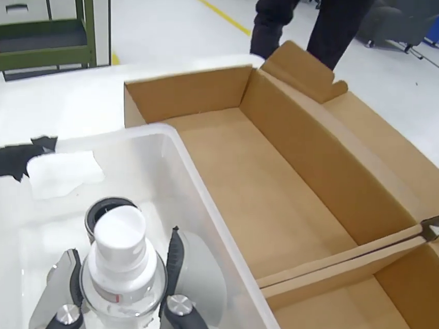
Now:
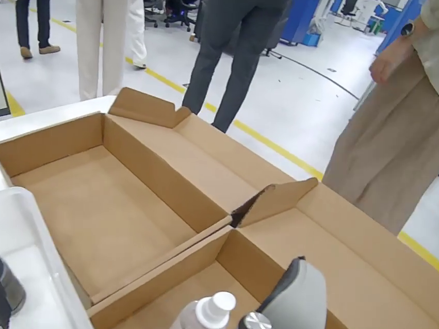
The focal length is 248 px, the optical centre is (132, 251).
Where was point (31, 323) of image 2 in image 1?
hidden
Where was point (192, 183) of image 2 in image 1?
[370, 172]
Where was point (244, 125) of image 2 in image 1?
hidden
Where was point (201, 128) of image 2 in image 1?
[359, 111]
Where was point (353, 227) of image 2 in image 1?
out of view
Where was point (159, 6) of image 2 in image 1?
out of view
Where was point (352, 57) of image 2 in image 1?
out of view
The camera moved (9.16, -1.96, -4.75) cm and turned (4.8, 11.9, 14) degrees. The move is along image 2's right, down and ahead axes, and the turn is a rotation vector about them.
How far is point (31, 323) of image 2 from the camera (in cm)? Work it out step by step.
In image 1: hidden, so can't triangulate
Estimated depth ≈ 29.8 cm
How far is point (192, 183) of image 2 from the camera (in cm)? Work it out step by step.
In image 1: (370, 172)
Lens distortion: too large to triangulate
Estimated depth ≈ 35.0 cm
